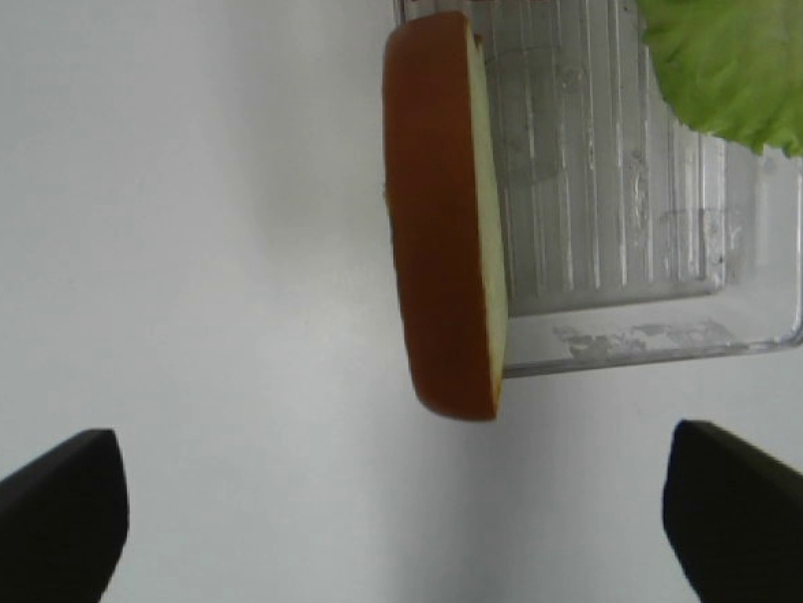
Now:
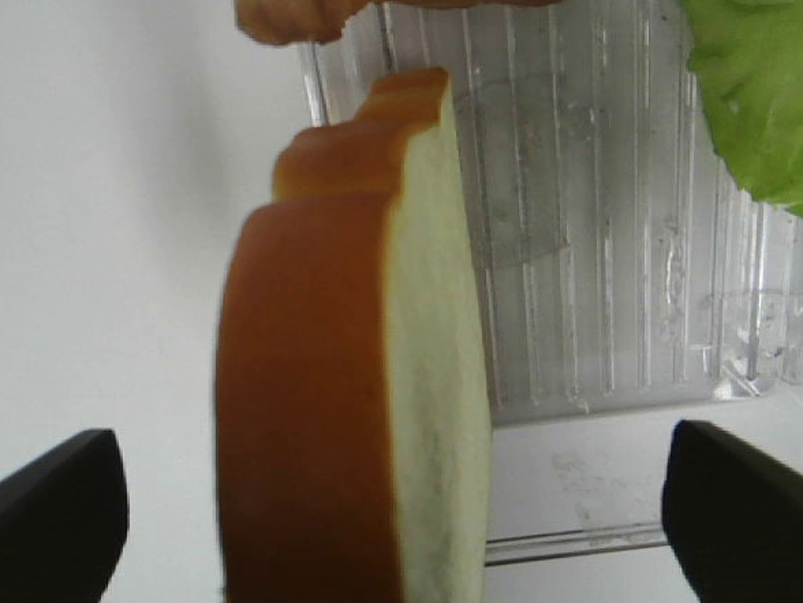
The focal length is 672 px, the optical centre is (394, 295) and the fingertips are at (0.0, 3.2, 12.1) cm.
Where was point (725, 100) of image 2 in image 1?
[668, 62]
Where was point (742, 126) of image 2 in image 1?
[680, 79]
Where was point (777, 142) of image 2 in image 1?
[704, 87]
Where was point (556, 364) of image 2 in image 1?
[556, 265]
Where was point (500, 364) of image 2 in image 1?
[514, 264]
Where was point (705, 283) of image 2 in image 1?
[663, 203]
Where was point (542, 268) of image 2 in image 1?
[546, 189]
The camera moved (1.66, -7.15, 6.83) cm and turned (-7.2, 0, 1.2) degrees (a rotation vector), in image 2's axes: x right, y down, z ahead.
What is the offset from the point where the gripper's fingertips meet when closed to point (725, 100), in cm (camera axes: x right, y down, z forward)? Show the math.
Same point in image 1: (668, 62)
Lens distortion: small
Corrected for the turn = (668, 62) rotated by (7.2, 0, -1.2) degrees = (677, -44)
Shift in y = -44 - 100 = -144 px
Pixels from centre = -44 - 295 = -339 px
Depth = (focal length * move down - pixels from centre * move ahead) / shift = (672 * (-7.15) - (-339) * 6.83) / (-144) = (-4804.8 - (-2315.37)) / (-144) = -2489.43 / (-144) = 17.3 cm
Right of the camera = (x - centre x) * depth / focal length = (725 - 394) * 17.3 / 672 = 8.5 cm
Down from the camera = (y - centre y) * depth / focal length = (100 - 295) * 17.3 / 672 = -5.0 cm
Offset = (right, down, depth) - fingertips = (8.5, -5.0, 17.3) - (0.0, 3.2, 12.1) = (8.5, -8.2, 5.2) cm
Between the fingers? no
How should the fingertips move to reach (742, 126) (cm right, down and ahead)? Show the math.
Same point in image 1: (680, 79)
Lens distortion: small
Corrected for the turn = (680, 79) rotated by (7.2, 0, -1.2) degrees = (689, -25)
Shift in y = -25 - 126 = -151 px
Pixels from centre = -25 - 295 = -320 px
Depth = (focal length * move down - pixels from centre * move ahead) / shift = (672 * (-7.15) - (-320) * 6.83) / (-151) = (-4804.8 - (-2185.6)) / (-151) = -2619.2 / (-151) = 17.3 cm
Right of the camera: about 8.8 cm
Down from the camera: about -4.3 cm
Offset = (right, down, depth) - fingertips = (8.8, -4.3, 17.3) - (0.0, 3.2, 12.1) = (8.8, -7.5, 5.2) cm
Between the fingers? no
